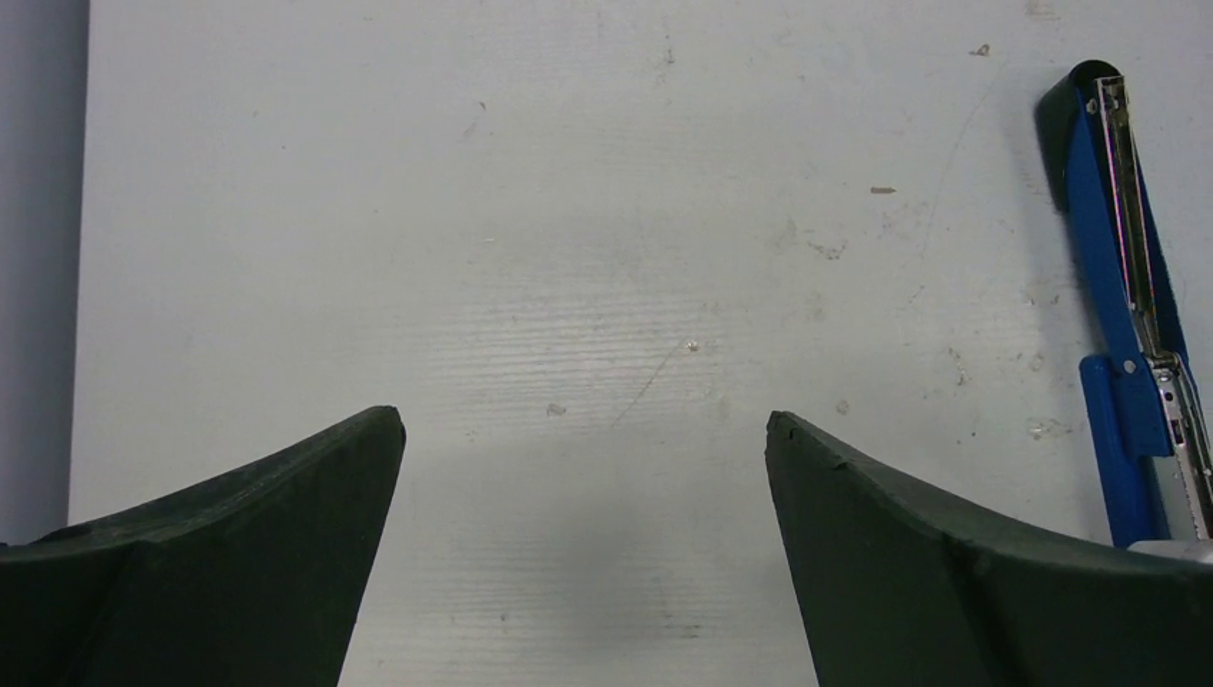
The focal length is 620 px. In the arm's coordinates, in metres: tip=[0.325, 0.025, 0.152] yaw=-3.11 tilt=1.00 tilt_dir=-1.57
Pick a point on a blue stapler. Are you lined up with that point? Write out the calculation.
Blue stapler: pixel (1139, 387)
Going straight down, the gripper lands at: (584, 422)
Gap right in the picture: about 0.252 m
Gap up in the picture: about 0.016 m
Picture right, in the arm's axes = (cos(yaw), sin(yaw)) = (cos(-3.11), sin(-3.11)) = (-1.000, -0.032)
Picture up, in the arm's axes = (-sin(yaw), cos(yaw)) = (0.032, -1.000)
Move = gap right * picture right + gap up * picture up = 0.252 * (-1.000, -0.032) + 0.016 * (0.032, -1.000) = (-0.251, -0.024) m
New position = tip + move = (0.325, 0.025) + (-0.251, -0.024) = (0.074, 0.001) m
Distance to move = sqrt((-0.251)^2 + (-0.024)^2) = 0.252 m
Lined up (within 0.02 m)? 0.252 >= 0.02, so no
